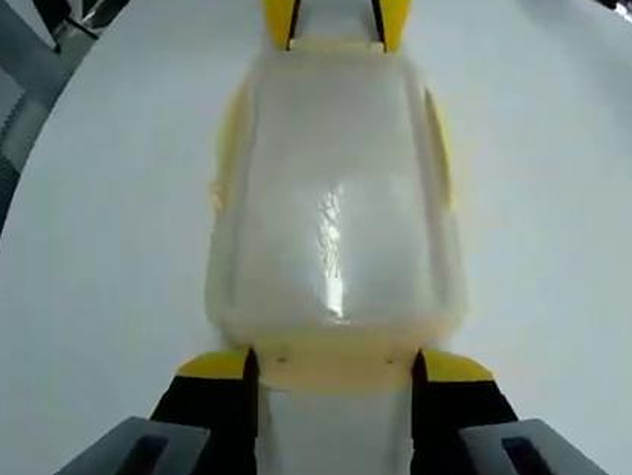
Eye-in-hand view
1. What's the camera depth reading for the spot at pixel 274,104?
17.3 centimeters
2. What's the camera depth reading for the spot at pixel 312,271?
13.6 centimeters
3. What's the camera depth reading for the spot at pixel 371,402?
11.7 centimeters
